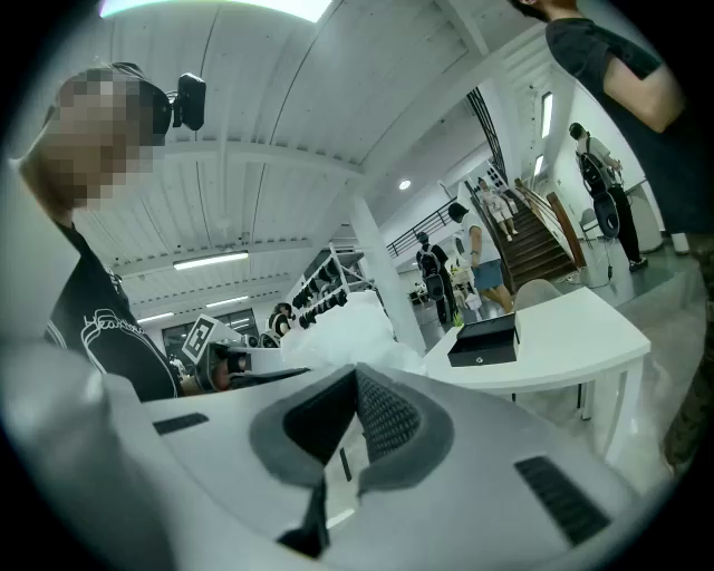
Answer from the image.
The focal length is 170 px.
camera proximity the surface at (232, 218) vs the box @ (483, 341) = the box @ (483, 341)
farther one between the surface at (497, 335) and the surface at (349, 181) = the surface at (349, 181)
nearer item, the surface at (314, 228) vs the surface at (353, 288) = the surface at (353, 288)
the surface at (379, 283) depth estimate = 214 cm
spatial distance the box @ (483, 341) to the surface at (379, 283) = 163 cm
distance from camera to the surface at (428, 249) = 255 cm
